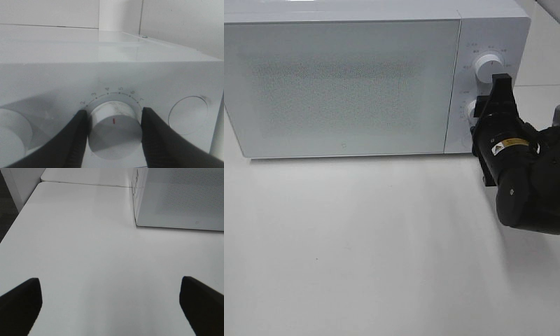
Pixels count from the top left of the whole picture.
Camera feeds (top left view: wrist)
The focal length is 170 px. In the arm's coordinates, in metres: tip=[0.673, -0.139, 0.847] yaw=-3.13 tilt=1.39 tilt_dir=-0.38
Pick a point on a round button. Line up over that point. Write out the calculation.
Round button: at (187, 115)
Spot straight below the gripper: (112, 122)
Gap right in the picture ≈ 0.002 m
Gap up in the picture ≈ 0.003 m
Picture right, in the arm's axes = (cos(yaw), sin(yaw)) = (cos(-3.13), sin(-3.13)) = (-1.000, -0.012)
Picture up, in the arm's axes = (-sin(yaw), cos(yaw)) = (0.012, -1.000)
Move = gap right · picture right + gap up · picture up = 0.002 · (-1.000, -0.012) + 0.003 · (0.012, -1.000) = (-0.002, -0.003) m
New position = tip + move = (0.673, -0.139) + (-0.002, -0.003) = (0.671, -0.142) m
Distance to move = √((-0.002)² + (-0.003)²) = 0.004 m
Lined up already (within 0.02 m)? 0.004 < 0.02, so yes
